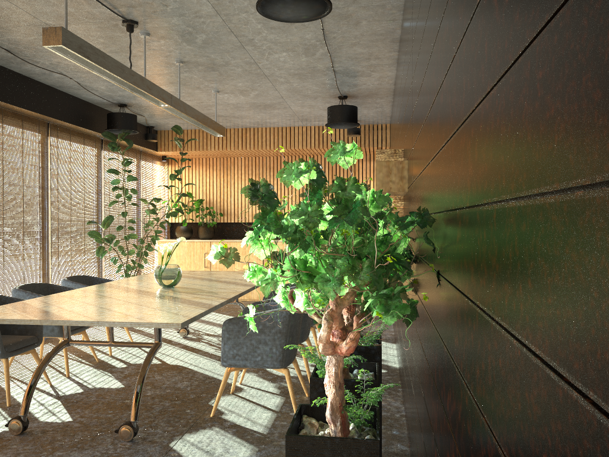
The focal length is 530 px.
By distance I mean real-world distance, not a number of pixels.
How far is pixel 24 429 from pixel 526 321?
4.38 meters

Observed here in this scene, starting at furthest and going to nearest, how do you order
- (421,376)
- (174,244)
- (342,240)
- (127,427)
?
(174,244)
(127,427)
(421,376)
(342,240)

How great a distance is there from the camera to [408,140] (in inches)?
150

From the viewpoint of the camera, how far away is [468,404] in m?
1.27

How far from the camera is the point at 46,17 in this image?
15.7 ft

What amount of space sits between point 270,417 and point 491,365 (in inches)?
145

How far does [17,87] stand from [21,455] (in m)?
4.65

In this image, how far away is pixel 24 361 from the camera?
621 cm

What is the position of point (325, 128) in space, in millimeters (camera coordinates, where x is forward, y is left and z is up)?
(10147, -395, 1928)

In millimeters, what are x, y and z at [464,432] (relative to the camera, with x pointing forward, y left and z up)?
(1335, -406, -516)

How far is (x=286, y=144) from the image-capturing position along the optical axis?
1026 cm

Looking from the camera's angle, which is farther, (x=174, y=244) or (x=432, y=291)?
(x=174, y=244)

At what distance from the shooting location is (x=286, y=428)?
4174 mm

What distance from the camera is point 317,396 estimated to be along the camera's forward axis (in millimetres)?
2497

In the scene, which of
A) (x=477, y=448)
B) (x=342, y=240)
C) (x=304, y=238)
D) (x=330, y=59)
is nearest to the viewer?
(x=477, y=448)

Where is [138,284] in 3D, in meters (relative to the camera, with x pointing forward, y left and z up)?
(5.97, 1.88, -0.64)

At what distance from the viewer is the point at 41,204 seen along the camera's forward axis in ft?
24.6

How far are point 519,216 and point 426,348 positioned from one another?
1.73 meters

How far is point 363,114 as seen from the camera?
29.9ft

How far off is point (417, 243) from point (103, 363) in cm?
456

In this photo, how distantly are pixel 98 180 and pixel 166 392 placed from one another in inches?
196

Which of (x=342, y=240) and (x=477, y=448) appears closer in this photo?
(x=477, y=448)
